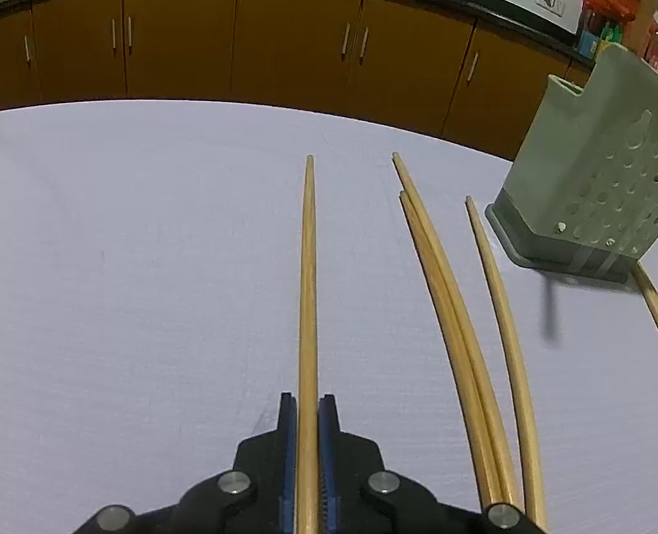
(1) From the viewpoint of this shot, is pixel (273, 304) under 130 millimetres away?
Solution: no
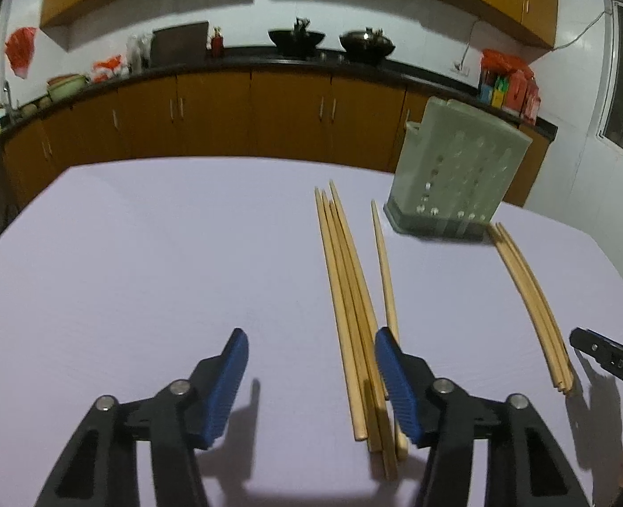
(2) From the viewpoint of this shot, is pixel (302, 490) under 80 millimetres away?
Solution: no
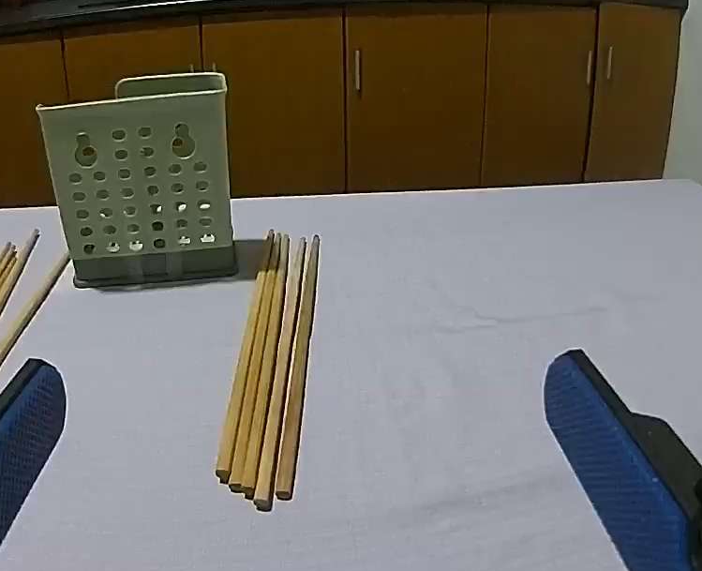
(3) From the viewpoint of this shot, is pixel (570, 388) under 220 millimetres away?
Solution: yes
